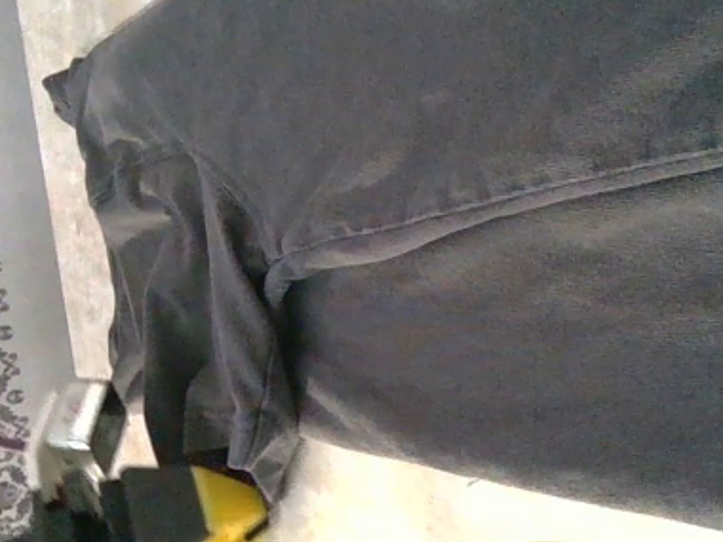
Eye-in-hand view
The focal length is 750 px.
- So which is further, the surface at <59, 219> or the surface at <332, 291>?
- The surface at <59, 219>
- I'm wondering how far the surface at <362, 307> is from the surface at <332, 291>.
- 2.0 centimetres
- Tell me how far into the scene the surface at <583, 409> sits, measured from the camera.
- 21.8 centimetres
- Which one's further back, the surface at <195, 71> or the surface at <362, 307>?
- The surface at <195, 71>
- Depth check: is the surface at <695, 122> in front of the surface at <537, 234> from the camera's point of view?
- Yep
- How much is the distance from the surface at <537, 234> to the surface at <695, 122>?
- 5.9 centimetres
- Could you tell me how far apart the surface at <583, 409> and the surface at <195, 71> really are?
- 23.3 centimetres
